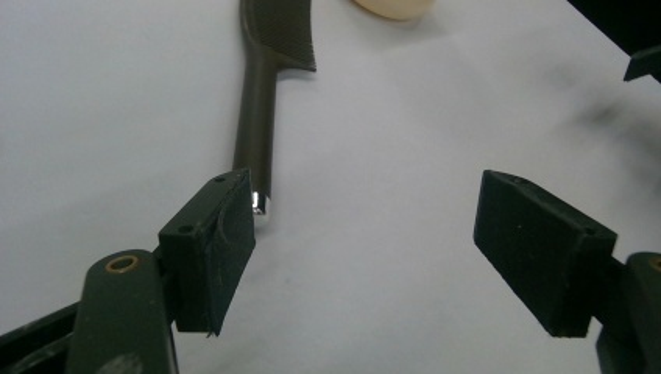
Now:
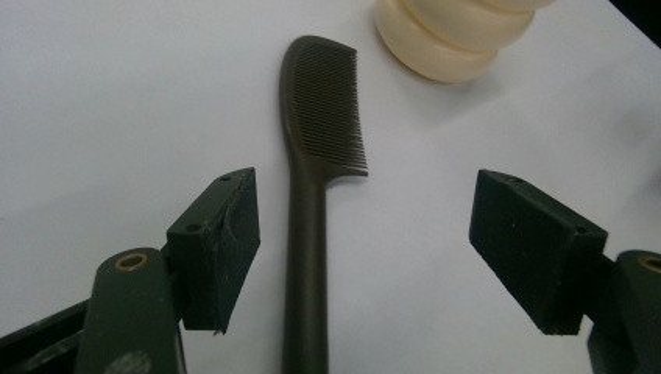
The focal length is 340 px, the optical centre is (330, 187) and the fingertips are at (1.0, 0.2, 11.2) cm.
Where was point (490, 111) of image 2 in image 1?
[434, 47]
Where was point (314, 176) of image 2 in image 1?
[266, 65]
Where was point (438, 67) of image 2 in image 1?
[384, 0]
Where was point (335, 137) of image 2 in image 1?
[288, 35]
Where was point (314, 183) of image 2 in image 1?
[265, 71]
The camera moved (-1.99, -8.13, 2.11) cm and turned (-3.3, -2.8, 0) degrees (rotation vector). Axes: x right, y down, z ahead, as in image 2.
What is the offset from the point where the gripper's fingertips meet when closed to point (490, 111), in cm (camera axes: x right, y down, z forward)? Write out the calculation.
Same point in image 1: (434, 47)
Lens distortion: small
With the camera's turn undone = (434, 47) rotated by (3.3, 2.8, 0) degrees = (455, 21)
Shift in y = 21 - 111 = -90 px
Pixels from centre = 21 - 187 = -166 px
Depth = (focal length · move down - pixels from centre · move ahead) / shift = (340 · (-8.13) - (-166) · 2.11) / (-90) = (-2764.2 - (-350.26)) / (-90) = -2413.94 / (-90) = 26.8 cm
Right of the camera = (x - centre x) · depth / focal length = (490 - 330) · 26.8 / 340 = 12.6 cm
Down from the camera = (y - centre y) · depth / focal length = (111 - 187) · 26.8 / 340 = -6.0 cm
Offset = (right, down, depth) - fingertips = (12.6, -6.0, 26.8) - (1.0, 0.2, 11.2) = (11.6, -6.2, 15.6) cm
Is that point where the fingertips would close? no
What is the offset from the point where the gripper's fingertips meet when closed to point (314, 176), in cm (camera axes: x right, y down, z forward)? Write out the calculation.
Same point in image 1: (266, 65)
Lens distortion: small
With the camera's turn undone = (266, 65) rotated by (3.3, 2.8, 0) degrees = (282, 43)
Shift in y = 43 - 176 = -133 px
Pixels from centre = 43 - 187 = -144 px
Depth = (focal length · move down - pixels from centre · move ahead) / shift = (340 · (-8.13) - (-144) · 2.11) / (-133) = (-2764.2 - (-303.84)) / (-133) = -2460.36 / (-133) = 18.5 cm
Right of the camera = (x - centre x) · depth / focal length = (314 - 330) · 18.5 / 340 = -0.9 cm
Down from the camera = (y - centre y) · depth / focal length = (176 - 187) · 18.5 / 340 = -0.6 cm
Offset = (right, down, depth) - fingertips = (-0.9, -0.6, 18.5) - (1.0, 0.2, 11.2) = (-1.9, -0.8, 7.3) cm
Is that point where the fingertips would close? no
